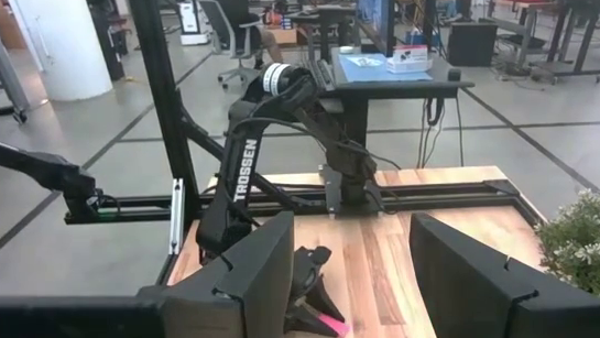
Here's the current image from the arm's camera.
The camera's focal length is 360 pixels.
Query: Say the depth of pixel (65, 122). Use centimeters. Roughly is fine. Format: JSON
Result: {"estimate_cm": 371}
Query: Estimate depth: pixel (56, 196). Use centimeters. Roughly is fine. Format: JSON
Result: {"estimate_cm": 258}
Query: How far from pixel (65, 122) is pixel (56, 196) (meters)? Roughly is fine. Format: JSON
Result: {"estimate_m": 1.47}
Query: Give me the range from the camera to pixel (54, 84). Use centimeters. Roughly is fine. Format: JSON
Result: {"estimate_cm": 396}
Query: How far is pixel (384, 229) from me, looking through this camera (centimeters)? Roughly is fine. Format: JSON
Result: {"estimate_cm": 75}
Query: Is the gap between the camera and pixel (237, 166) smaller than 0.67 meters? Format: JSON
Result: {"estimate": true}
